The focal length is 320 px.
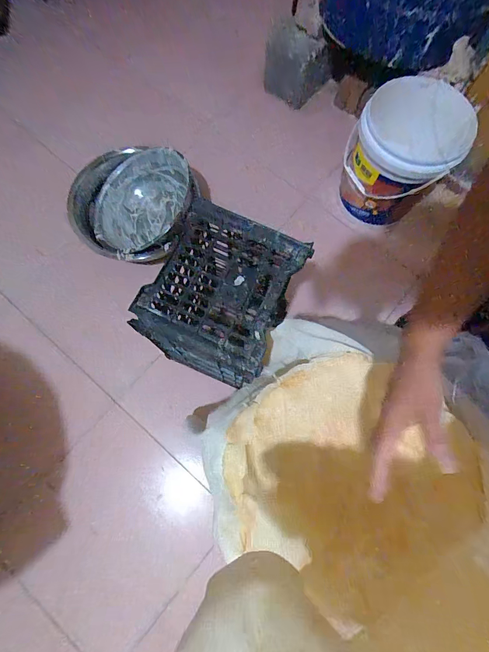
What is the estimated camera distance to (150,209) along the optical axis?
1133 mm

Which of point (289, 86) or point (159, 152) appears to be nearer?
point (159, 152)

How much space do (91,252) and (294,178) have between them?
985mm

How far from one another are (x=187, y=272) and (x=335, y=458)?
443 millimetres

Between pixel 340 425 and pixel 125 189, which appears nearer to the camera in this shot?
pixel 340 425

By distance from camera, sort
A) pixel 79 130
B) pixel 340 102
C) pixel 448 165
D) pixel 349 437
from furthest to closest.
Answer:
pixel 340 102, pixel 79 130, pixel 448 165, pixel 349 437

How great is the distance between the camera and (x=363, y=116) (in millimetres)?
920

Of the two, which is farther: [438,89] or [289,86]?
[289,86]

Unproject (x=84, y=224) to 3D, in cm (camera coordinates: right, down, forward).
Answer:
(-50.1, -31.7, 101.6)

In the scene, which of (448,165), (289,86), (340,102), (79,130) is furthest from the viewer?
(340,102)

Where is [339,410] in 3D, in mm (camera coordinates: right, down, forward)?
(161, 144, 552)

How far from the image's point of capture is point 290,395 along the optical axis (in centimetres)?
57.1

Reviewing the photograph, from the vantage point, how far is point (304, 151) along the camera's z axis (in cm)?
142.3

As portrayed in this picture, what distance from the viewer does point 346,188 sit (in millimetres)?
1175

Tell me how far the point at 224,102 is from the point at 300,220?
0.77 metres

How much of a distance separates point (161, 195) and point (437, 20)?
0.95m

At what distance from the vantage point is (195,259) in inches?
26.47

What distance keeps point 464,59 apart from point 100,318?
136.8cm

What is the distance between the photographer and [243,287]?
2.146ft

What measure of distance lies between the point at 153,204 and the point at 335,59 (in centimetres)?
83.7

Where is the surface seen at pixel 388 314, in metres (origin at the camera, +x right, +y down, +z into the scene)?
(0.505, -0.040, 1.135)

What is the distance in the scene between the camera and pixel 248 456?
0.52 meters

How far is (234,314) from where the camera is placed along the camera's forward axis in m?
0.64
